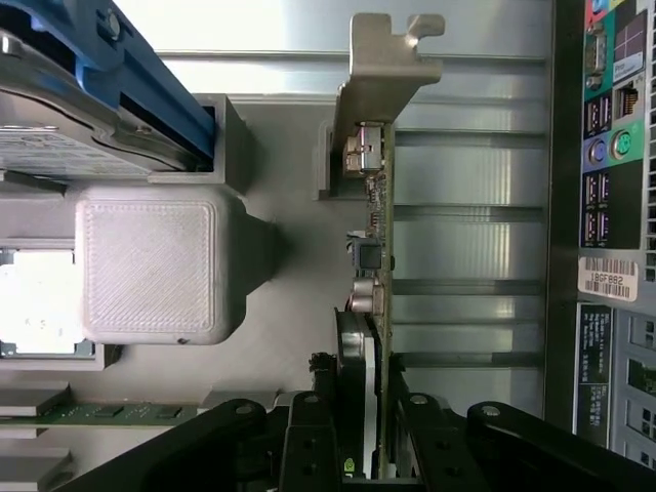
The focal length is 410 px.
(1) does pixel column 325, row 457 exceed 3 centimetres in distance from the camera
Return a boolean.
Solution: True
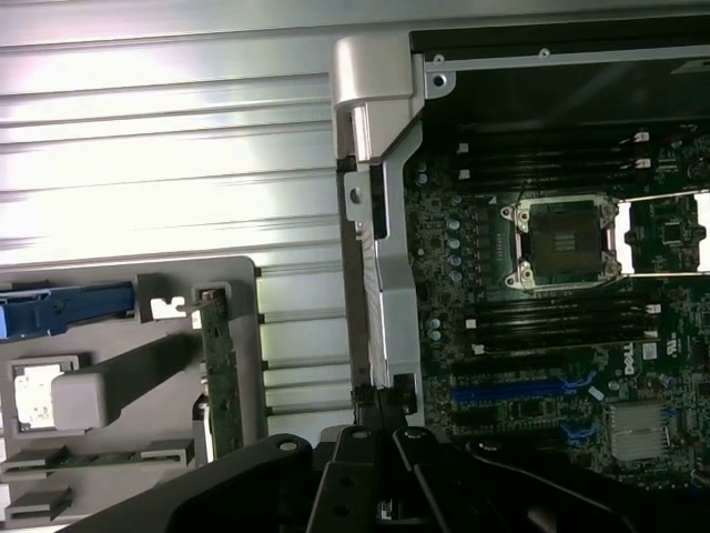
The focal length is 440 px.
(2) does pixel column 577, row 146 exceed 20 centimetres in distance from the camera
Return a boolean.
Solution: True
